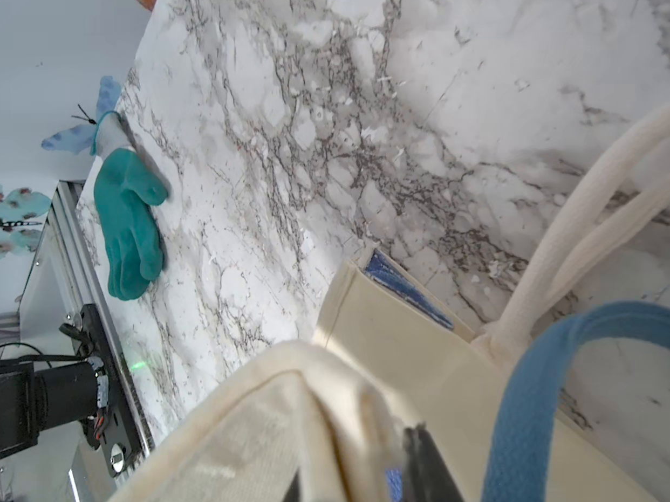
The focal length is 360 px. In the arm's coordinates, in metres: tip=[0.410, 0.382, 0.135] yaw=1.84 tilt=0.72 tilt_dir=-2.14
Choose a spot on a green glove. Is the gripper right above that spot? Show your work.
Green glove: at (130, 226)
Where the gripper would land: (479, 357)
Offset right in the picture: about -0.381 m
Offset up in the picture: about 0.090 m
Picture right, in the arm's axes = (cos(yaw), sin(yaw)) = (cos(1.84), sin(1.84)) = (-0.266, 0.964)
Picture up, in the arm's axes = (-sin(yaw), cos(yaw)) = (-0.964, -0.266)
Move = offset right * picture right + offset up * picture up = -0.381 * (-0.266, 0.964) + 0.090 * (-0.964, -0.266) = (0.015, -0.391) m
Target = tip + move = (0.410, 0.382) + (0.015, -0.391) = (0.425, -0.009) m
Length of the move = sqrt(0.015^2 + (-0.391)^2) = 0.391 m
Lined up (within 0.02 m)? 0.391 >= 0.02, so no
